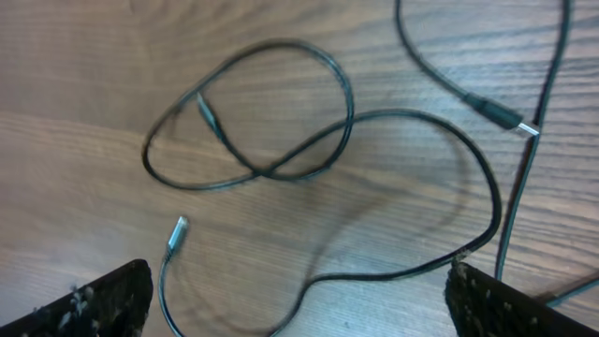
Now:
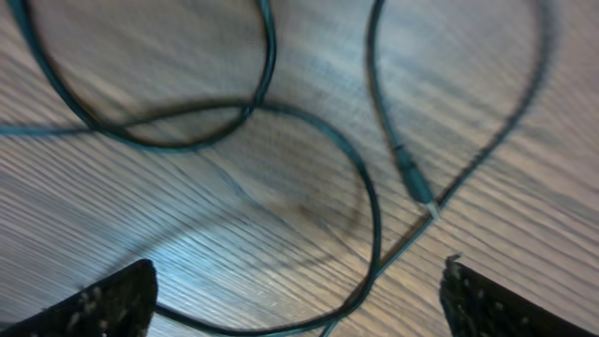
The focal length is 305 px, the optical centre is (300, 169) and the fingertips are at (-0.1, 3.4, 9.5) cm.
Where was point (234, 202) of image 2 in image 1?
[368, 192]
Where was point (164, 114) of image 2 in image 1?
[294, 153]
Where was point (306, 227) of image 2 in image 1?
[430, 190]
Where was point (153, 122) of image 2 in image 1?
[293, 160]
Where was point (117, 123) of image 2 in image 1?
[269, 168]
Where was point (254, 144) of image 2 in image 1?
[363, 145]
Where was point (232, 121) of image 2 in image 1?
[341, 138]
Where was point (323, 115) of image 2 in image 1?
[399, 105]
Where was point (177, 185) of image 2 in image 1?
[327, 196]
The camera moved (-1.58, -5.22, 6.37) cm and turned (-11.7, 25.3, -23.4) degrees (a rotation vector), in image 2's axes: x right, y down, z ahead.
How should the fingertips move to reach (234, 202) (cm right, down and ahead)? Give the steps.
In image 1: (368, 192)
Lens distortion: small
With the camera's turn undone = (368, 192) rotated by (11.7, -25.3, 23.4) degrees = (232, 128)
Parallax in y = 128 - 202 = -74 px
Pixels from centre = 128 - 169 = -41 px
Depth = (focal length * move down - pixels from centre * move ahead) / parallax = (305 * (-5.22) - (-41) * 6.37) / (-74) = (-1592.1 - (-261.17)) / (-74) = -1330.93 / (-74) = 18.0 cm
Right of the camera = (x - centre x) * depth / focal length = (234 - 300) * 18.0 / 305 = -3.9 cm
Down from the camera = (y - centre y) * depth / focal length = (202 - 169) * 18.0 / 305 = 1.9 cm
From the fingertips = (right, down, depth) - fingertips = (-3.9, 1.9, 18.0) - (-0.1, 3.4, 9.5) = (-3.8, -1.5, 8.5) cm
Is that point where the fingertips would close? no
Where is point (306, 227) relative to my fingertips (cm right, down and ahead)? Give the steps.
In image 1: (430, 190)
Lens distortion: small
With the camera's turn undone = (430, 190) rotated by (11.7, -25.3, 23.4) degrees = (286, 149)
Parallax in y = 149 - 227 = -78 px
Pixels from centre = 149 - 169 = -20 px
Depth = (focal length * move down - pixels from centre * move ahead) / parallax = (305 * (-5.22) - (-20) * 6.37) / (-78) = (-1592.1 - (-127.4)) / (-78) = -1464.7 / (-78) = 18.8 cm
Right of the camera = (x - centre x) * depth / focal length = (306 - 300) * 18.8 / 305 = 0.4 cm
Down from the camera = (y - centre y) * depth / focal length = (227 - 169) * 18.8 / 305 = 3.6 cm
From the fingertips = (right, down, depth) - fingertips = (0.4, 3.6, 18.8) - (-0.1, 3.4, 9.5) = (0.5, 0.2, 9.3) cm
Is that point where the fingertips would close? no
